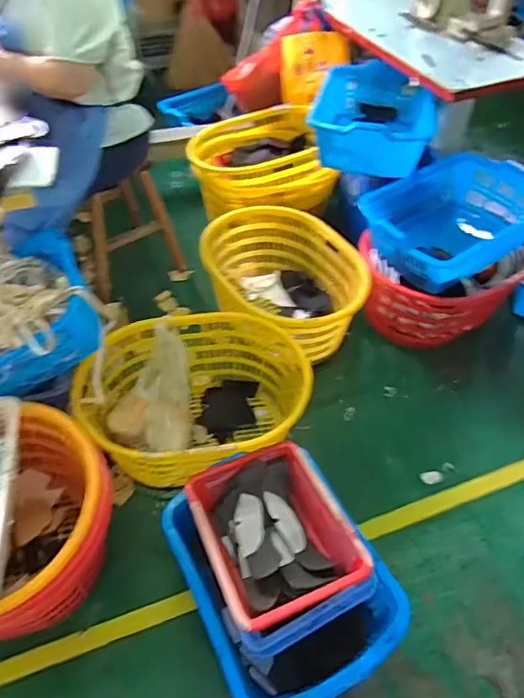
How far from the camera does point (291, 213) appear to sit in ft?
6.018

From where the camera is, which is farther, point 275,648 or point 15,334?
point 15,334

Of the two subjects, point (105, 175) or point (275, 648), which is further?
point (105, 175)

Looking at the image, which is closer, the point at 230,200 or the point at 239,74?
the point at 230,200

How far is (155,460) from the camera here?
133.4cm

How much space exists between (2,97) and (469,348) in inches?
65.70

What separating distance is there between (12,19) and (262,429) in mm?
1347

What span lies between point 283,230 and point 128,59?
2.443ft

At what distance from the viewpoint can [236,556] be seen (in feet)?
3.853

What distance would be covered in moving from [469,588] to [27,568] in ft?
3.602

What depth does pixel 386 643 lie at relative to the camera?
1.022m

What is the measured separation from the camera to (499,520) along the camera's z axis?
1.525m

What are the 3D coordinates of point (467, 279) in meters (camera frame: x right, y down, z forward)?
(0.678, -0.228, 1.694)

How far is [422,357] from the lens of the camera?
1.846 meters

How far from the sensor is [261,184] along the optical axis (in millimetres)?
2090

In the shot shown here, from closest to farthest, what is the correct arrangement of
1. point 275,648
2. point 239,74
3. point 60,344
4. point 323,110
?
point 275,648
point 60,344
point 323,110
point 239,74

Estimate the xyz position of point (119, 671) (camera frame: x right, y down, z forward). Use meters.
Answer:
(-0.326, 0.738, 1.174)

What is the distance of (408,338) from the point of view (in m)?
1.796

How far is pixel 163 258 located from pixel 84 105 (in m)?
0.880

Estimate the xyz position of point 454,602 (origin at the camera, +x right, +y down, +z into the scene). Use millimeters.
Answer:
(479, 632, 1278)

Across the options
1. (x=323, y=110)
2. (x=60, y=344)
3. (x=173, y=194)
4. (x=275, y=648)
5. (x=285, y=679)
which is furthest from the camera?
(x=173, y=194)

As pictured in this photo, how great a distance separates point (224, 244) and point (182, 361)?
670mm

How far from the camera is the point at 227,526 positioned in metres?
1.228
